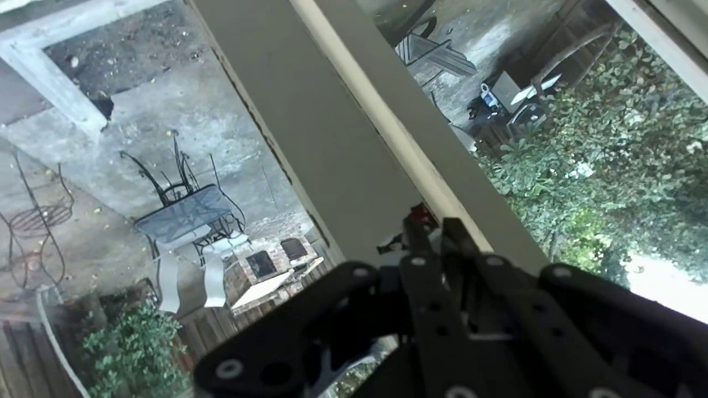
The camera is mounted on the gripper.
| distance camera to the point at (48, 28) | 1.7 meters |
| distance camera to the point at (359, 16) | 0.4 meters |
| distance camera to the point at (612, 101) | 2.1 meters |
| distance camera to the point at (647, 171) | 2.1 meters |
